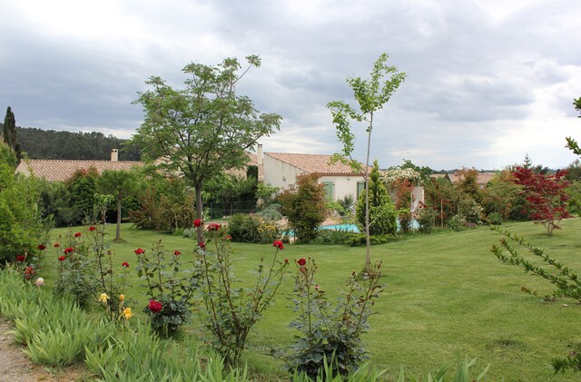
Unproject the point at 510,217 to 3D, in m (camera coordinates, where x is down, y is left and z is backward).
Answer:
(1.27, -10.60, -19.31)

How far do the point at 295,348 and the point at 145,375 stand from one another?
1131 mm

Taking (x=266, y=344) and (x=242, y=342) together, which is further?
(x=266, y=344)

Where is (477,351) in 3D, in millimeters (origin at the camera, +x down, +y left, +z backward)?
(1746, -2027, -4359)

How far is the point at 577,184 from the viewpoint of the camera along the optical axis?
8.81ft

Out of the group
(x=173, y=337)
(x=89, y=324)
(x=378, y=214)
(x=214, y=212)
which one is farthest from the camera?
(x=214, y=212)

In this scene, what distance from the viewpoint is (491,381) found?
3664 mm

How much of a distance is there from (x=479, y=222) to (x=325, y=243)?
729 cm

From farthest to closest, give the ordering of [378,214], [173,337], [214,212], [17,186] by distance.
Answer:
[214,212] → [378,214] → [17,186] → [173,337]

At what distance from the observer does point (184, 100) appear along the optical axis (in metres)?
12.6

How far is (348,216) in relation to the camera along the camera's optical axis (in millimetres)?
9586

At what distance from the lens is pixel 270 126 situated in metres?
13.2

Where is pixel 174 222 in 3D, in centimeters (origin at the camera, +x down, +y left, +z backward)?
(165, 599, -2078)

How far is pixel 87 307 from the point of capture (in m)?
5.34

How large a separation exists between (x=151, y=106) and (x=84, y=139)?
46.5 meters

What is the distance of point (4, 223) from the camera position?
7301mm

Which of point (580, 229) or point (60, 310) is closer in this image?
point (60, 310)

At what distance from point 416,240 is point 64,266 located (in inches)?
463

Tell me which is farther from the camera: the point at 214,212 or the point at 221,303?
the point at 214,212

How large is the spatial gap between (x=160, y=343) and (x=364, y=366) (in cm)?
180

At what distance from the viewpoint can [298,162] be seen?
30297 millimetres

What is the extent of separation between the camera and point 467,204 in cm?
1766

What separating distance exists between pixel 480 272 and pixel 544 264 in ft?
3.80
